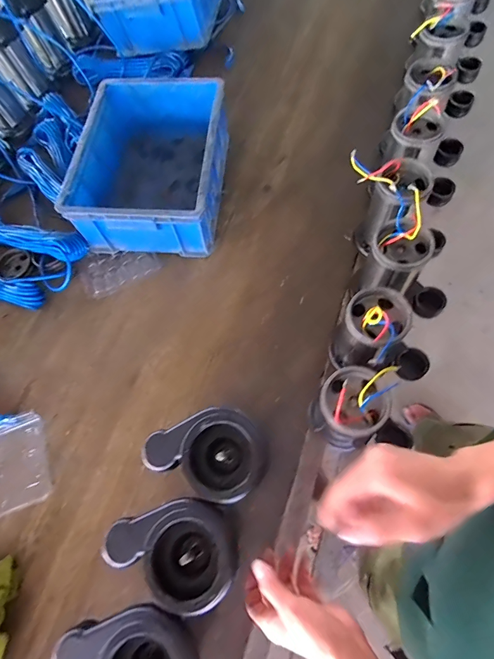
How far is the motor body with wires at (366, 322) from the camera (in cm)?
58.3
